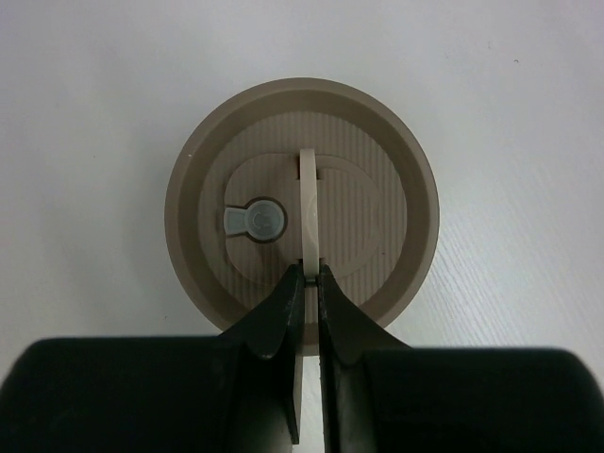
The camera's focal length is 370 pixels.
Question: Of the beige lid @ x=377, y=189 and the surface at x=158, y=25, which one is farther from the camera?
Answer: the surface at x=158, y=25

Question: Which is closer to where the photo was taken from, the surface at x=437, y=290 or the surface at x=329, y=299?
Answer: the surface at x=329, y=299

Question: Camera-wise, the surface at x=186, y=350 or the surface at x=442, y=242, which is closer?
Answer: the surface at x=186, y=350

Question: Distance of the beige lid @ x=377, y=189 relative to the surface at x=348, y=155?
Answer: 2.0 cm

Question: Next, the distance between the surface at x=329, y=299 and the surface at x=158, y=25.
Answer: 21.1 cm

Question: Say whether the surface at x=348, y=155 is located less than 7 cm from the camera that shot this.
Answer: no

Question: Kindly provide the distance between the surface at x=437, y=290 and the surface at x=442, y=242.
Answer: 3.0 cm

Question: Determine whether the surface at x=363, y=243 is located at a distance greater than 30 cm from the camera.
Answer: no

